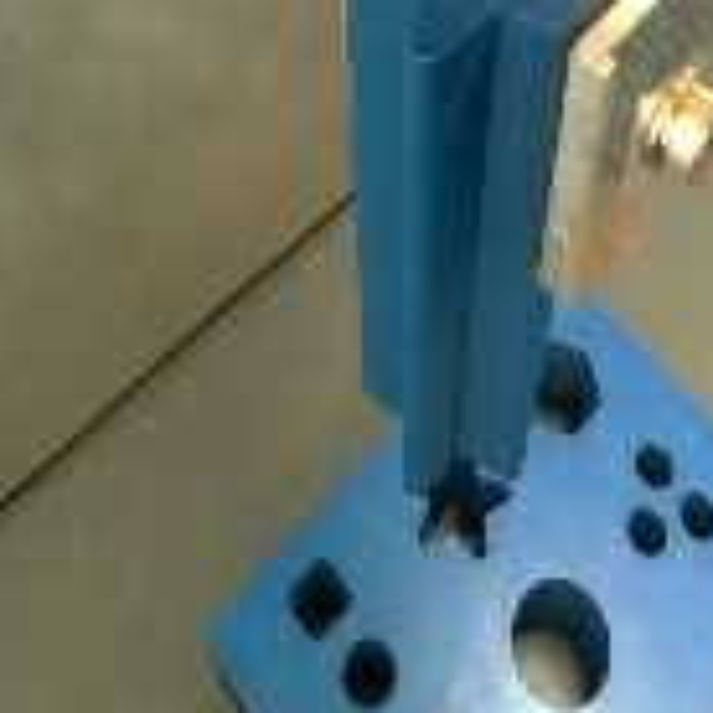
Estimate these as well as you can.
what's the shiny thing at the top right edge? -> a bolt or screw head
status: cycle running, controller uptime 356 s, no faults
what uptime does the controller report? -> 356 s
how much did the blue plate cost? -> Can't tell the cost from a photo.
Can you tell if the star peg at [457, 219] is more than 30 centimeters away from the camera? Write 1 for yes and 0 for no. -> 0
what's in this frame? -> A blue star-shaped bar is held upright over a blue plate with holes of various shapes, with a metal piece and bolt at the upper right.
